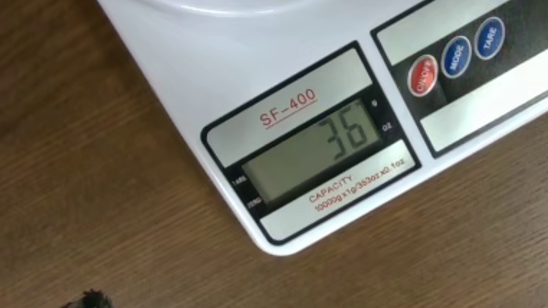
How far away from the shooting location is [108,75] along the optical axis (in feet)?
0.667

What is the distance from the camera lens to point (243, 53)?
17.2cm

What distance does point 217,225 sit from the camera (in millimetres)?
208

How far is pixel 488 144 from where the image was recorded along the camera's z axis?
0.178 m

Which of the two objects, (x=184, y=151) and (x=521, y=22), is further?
(x=184, y=151)

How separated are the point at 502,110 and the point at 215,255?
13.5 cm

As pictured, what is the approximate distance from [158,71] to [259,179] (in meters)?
0.053

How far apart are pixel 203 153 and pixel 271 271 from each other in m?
0.064

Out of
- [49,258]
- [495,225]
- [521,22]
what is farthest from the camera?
[49,258]

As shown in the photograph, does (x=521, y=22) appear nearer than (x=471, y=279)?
Yes

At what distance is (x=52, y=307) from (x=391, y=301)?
0.493ft

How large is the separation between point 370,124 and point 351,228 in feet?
0.167

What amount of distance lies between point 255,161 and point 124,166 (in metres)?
0.062

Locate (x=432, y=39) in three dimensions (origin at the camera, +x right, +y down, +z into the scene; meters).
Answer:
(0.059, -0.043, 0.168)

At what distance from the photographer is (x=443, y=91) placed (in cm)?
17.3

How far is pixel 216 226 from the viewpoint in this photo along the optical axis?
0.681 feet

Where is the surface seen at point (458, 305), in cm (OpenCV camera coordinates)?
(8.4, 7.0, 20.3)

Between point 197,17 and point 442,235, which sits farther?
point 442,235

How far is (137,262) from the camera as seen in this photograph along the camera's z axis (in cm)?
21.3

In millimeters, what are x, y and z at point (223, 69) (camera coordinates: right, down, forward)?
(-17, -30, 173)

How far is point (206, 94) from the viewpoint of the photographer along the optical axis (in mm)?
176

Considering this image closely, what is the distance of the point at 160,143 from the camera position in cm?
20.5

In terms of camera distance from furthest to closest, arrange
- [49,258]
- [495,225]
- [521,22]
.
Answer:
[49,258] → [495,225] → [521,22]
